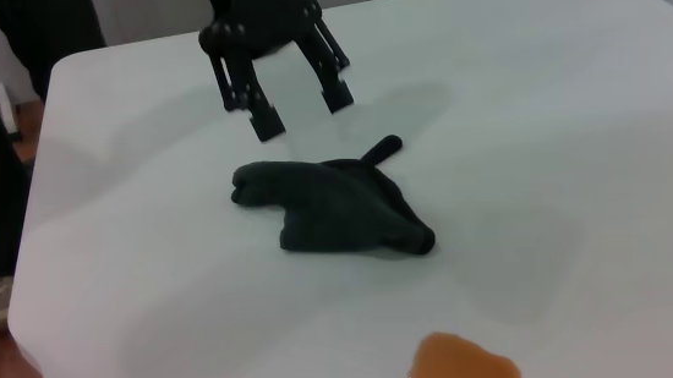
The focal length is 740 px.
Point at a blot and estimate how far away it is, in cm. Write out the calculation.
Position in the image: (461, 366)
Opposite edges: (411, 366), (516, 366)
Size in pixels = 516 - 411 = 105 px
True size ≈ 5.3 cm
Depth = focal length × true size / size in pixels = 740 × 5.3 / 105 = 37.4 cm
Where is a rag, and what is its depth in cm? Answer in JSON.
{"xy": [334, 207], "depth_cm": 44.8}
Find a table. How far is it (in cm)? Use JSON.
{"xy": [594, 115], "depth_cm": 57.1}
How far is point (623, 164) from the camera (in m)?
0.52
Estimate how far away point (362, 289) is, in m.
0.43
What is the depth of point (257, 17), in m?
0.42
